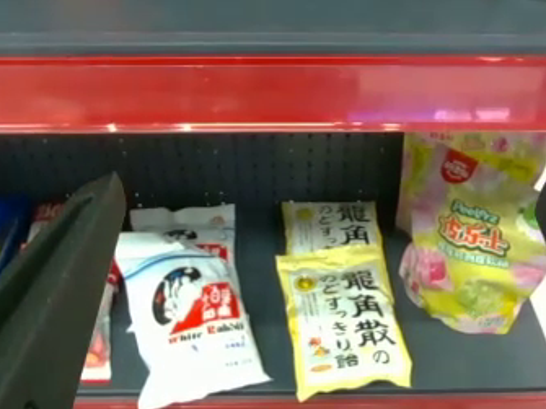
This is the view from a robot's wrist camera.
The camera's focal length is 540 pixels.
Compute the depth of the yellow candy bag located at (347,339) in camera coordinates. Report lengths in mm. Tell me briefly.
The z-distance from the camera to the yellow candy bag located at (347,339) is 568 mm.
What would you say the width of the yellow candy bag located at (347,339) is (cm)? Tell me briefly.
The breadth of the yellow candy bag located at (347,339) is about 11.6 cm.
